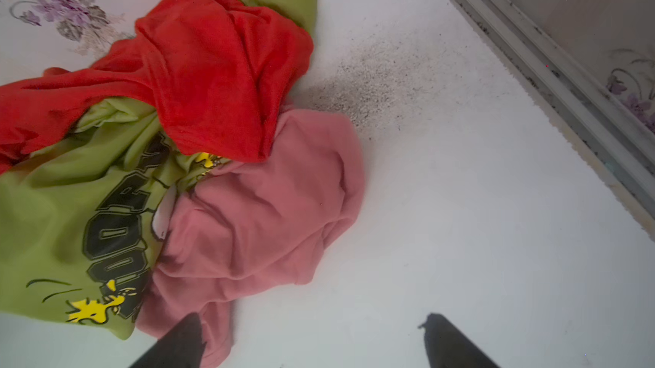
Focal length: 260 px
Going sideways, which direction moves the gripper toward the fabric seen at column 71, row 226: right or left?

Left

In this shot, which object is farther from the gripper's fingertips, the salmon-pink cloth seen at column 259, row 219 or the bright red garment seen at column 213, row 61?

The bright red garment

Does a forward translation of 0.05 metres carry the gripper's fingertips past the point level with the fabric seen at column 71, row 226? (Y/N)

N

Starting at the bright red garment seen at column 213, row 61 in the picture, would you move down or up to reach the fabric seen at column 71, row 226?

Down

